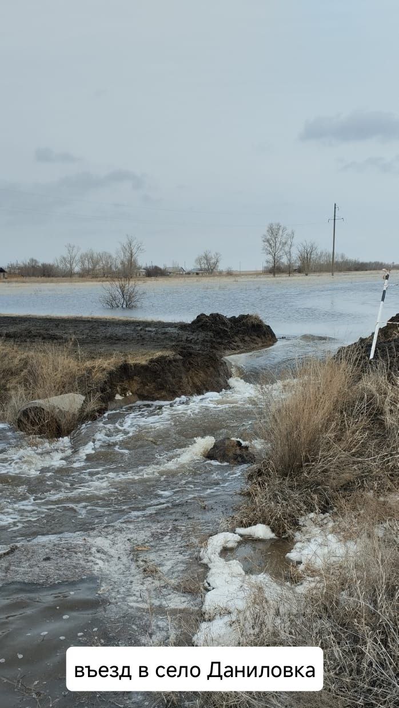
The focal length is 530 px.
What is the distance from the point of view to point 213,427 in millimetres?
9219

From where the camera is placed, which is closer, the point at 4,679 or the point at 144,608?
the point at 4,679

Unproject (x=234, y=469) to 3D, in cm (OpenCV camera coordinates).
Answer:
(49, 159, 732)

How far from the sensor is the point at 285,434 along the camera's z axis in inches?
243

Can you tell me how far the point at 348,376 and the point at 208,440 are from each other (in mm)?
2445

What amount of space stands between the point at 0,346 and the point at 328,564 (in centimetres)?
1095

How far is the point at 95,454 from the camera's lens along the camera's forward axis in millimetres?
8047

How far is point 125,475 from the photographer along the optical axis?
23.5ft

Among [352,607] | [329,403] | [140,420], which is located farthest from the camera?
[140,420]

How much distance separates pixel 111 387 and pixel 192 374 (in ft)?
7.73

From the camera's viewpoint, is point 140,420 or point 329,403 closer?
point 329,403

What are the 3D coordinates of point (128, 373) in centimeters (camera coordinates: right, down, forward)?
(-155, 42, 1151)

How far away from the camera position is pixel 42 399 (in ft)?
30.7

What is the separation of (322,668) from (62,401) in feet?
23.8

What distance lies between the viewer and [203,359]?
1333cm

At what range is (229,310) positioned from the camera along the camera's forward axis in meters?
29.2

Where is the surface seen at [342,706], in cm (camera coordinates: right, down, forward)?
(71, 174, 262)

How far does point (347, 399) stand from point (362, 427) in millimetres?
634

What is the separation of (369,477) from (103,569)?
123 inches

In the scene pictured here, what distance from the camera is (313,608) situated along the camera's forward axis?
130 inches

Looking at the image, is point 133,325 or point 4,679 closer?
point 4,679

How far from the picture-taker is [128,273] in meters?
39.4

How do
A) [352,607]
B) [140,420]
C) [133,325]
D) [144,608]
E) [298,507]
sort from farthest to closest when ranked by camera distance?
[133,325]
[140,420]
[298,507]
[144,608]
[352,607]
